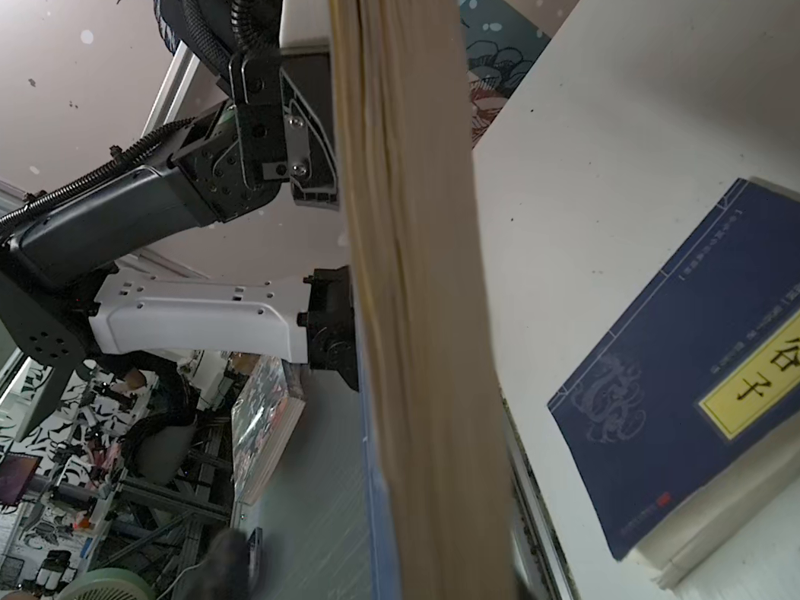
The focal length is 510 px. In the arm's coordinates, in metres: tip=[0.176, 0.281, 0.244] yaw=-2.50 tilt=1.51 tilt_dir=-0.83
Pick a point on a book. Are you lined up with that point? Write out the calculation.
Book: at (790, 315)
Where the gripper would land, going straight down: below the image
Offset right in the image ≈ 0.066 m
Offset up in the image ≈ 0.144 m
Image right, in the arm's axes = (cos(yaw), sin(yaw)) = (cos(-2.50), sin(-2.50)) = (-0.801, -0.598)
Image up, in the arm's axes = (-sin(yaw), cos(yaw)) = (0.598, -0.801)
Move = offset right · image right + offset up · image up = 0.066 · (-0.801, -0.598) + 0.144 · (0.598, -0.801) = (0.033, -0.155) m
New position = tip + move = (0.176, 0.281) + (0.033, -0.155) = (0.209, 0.126) m
Length of the move = √(0.033² + (-0.155)²) = 0.158 m
Lined up (within 0.02 m)? 0.158 ≥ 0.02, so no
